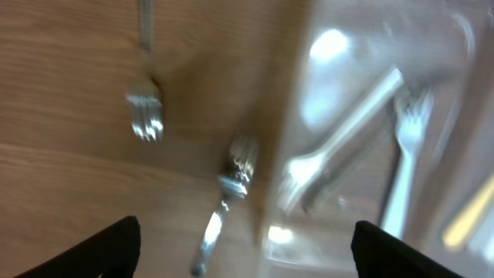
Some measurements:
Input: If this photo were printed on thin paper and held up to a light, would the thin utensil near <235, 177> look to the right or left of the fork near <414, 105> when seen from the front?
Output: left
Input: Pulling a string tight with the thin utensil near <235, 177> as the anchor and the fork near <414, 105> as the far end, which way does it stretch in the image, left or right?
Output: right
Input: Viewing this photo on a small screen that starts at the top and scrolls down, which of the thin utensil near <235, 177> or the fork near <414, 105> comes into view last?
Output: the thin utensil
